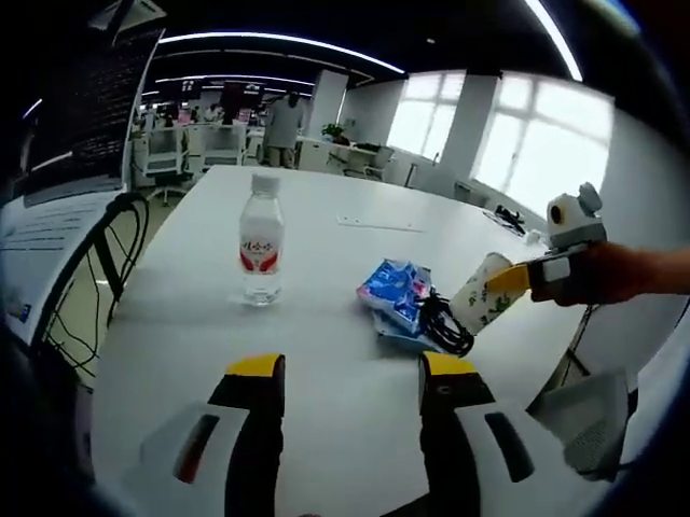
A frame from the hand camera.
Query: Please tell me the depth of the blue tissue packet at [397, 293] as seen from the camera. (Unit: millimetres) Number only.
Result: 352
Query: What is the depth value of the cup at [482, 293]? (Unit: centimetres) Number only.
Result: 21.4
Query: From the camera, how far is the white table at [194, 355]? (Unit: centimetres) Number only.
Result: 19.9
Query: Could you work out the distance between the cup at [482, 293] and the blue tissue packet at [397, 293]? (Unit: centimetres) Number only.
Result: 15.5
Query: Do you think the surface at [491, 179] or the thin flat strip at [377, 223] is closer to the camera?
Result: thin flat strip at [377, 223]
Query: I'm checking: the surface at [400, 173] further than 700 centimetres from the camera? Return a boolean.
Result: False
